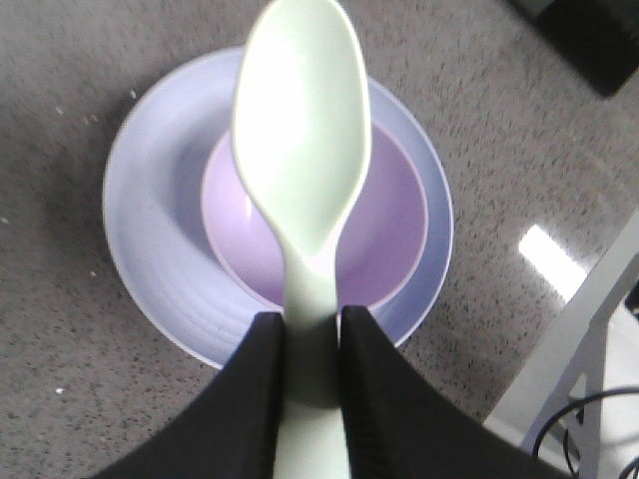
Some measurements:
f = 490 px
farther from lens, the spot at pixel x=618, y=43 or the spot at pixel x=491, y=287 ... The spot at pixel x=618, y=43
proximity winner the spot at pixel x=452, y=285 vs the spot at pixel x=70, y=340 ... The spot at pixel x=70, y=340
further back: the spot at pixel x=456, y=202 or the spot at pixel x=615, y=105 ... The spot at pixel x=615, y=105
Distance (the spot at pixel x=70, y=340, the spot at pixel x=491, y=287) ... 290 mm
